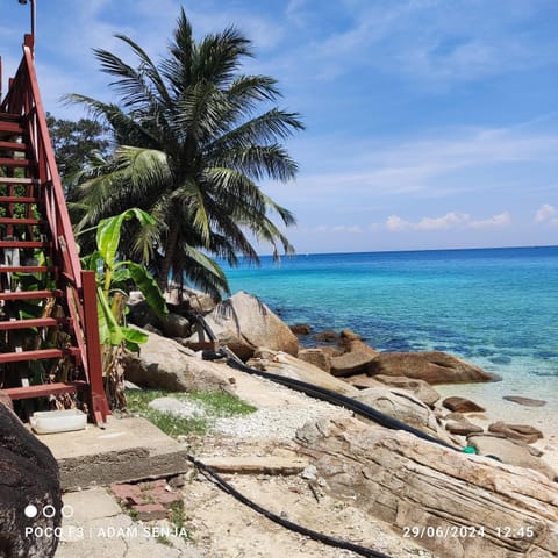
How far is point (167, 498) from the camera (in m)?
4.113
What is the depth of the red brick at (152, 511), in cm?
387.1
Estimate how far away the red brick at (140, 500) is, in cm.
393.9
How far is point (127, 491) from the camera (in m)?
4.020
